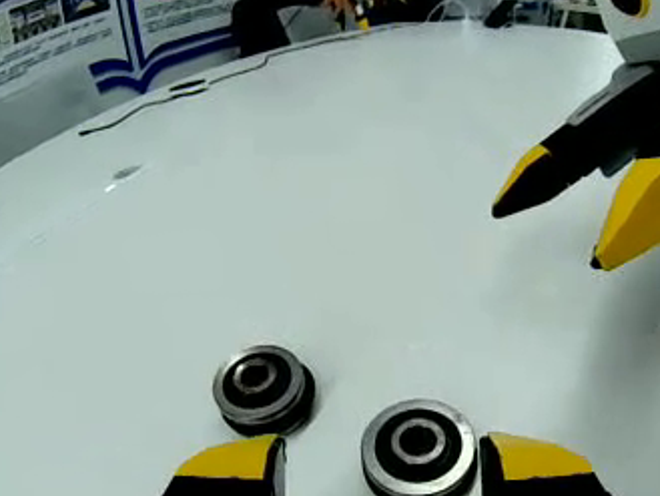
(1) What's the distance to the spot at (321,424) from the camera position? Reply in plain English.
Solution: Roughly 0.174 m.
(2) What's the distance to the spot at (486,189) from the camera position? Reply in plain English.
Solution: Roughly 0.317 m.
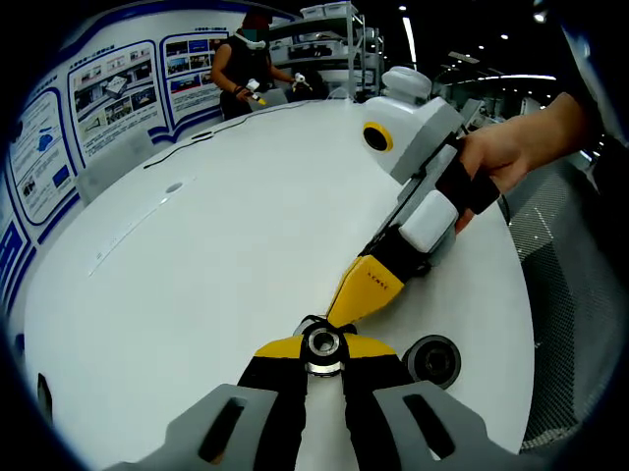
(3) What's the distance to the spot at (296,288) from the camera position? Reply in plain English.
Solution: Roughly 0.174 m.
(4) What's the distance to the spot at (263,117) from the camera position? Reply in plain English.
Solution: Roughly 0.873 m.
